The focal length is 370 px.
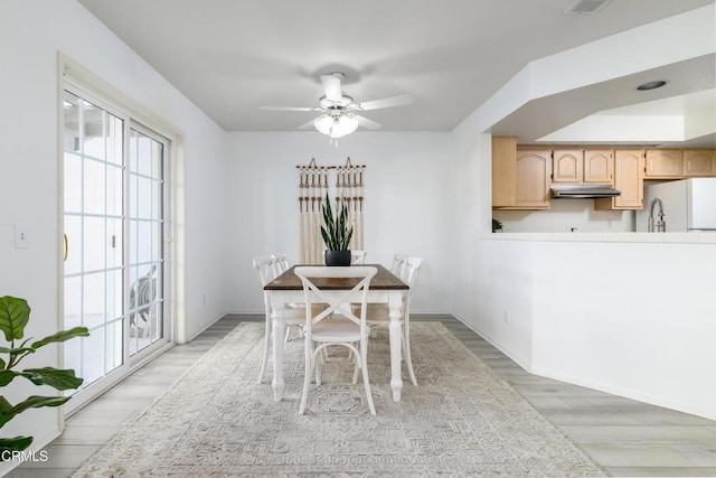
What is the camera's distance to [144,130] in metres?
3.28

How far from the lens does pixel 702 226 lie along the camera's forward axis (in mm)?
4402

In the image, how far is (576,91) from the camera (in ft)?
9.62

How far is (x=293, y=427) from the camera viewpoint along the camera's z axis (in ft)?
6.88

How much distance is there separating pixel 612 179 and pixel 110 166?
5548mm

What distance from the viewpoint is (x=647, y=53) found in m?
2.56

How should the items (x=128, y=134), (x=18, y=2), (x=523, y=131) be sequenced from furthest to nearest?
(x=523, y=131) > (x=128, y=134) > (x=18, y=2)

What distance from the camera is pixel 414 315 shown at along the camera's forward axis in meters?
5.02

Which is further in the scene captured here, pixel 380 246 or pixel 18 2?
pixel 380 246

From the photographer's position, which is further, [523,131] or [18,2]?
[523,131]

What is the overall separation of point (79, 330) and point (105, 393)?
1584 mm

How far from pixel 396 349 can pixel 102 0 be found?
2.76m

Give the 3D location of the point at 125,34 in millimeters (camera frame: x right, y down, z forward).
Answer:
(-1604, -1415, 2584)

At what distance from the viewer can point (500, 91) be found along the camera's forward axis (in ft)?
11.9

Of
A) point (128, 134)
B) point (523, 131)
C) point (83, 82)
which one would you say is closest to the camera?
point (83, 82)

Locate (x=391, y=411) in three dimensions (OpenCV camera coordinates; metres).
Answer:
(0.20, 1.05, 2.28)

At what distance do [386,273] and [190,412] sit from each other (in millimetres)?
1702

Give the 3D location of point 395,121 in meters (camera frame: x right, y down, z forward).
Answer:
(0.46, -1.45, 4.60)

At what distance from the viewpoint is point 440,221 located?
5109 mm

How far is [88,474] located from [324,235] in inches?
80.2

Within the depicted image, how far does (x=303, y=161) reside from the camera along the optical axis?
16.7 feet

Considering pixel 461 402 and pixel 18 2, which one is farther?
pixel 461 402

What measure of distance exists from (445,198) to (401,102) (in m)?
2.42
